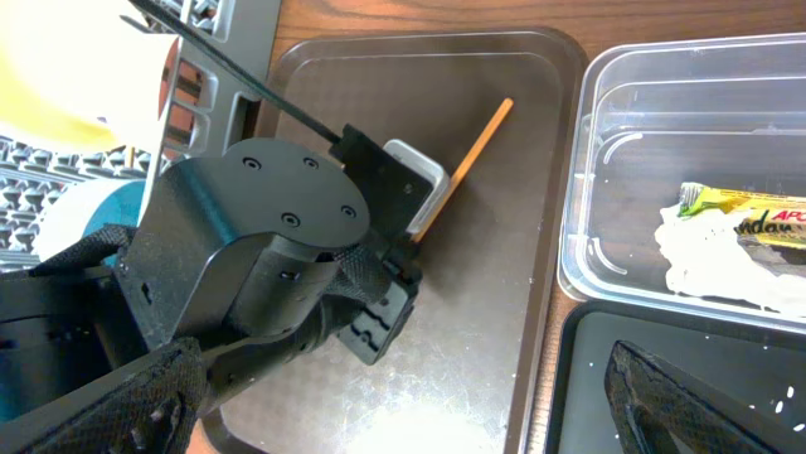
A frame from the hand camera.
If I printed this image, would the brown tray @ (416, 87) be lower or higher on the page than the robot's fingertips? Higher
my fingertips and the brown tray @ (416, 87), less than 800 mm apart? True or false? True
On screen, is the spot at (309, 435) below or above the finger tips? Below
